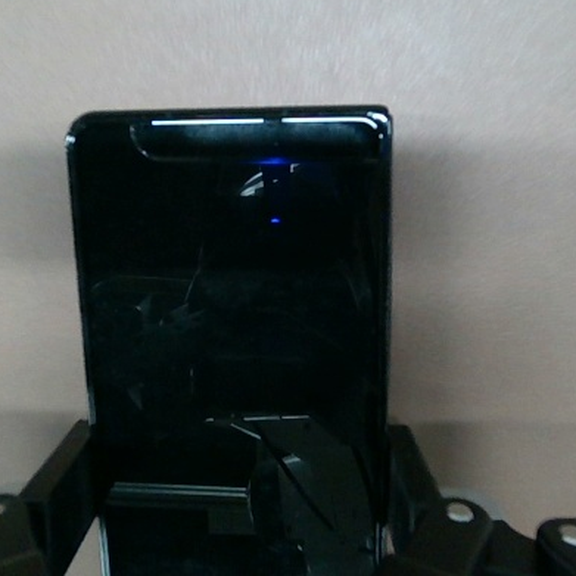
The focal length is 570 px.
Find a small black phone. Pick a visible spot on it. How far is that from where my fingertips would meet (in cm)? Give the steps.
Where the fingertips would meet: pixel (242, 444), depth ≈ 16.4 cm
Small black phone: pixel (233, 226), depth ≈ 12.4 cm
Forward = object depth - fingertip depth = 12.4 - 16.4 = -4.0 cm
Right of the fingertips ≈ 0.1 cm
Down from the fingertips ≈ -6.3 cm
Total distance = √(forward² + right² + down²) = √((-4.0)² + 0.1² + (-6.3)²) = 7.5 cm
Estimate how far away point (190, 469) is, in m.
0.136
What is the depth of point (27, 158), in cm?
14.5
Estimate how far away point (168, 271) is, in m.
0.127
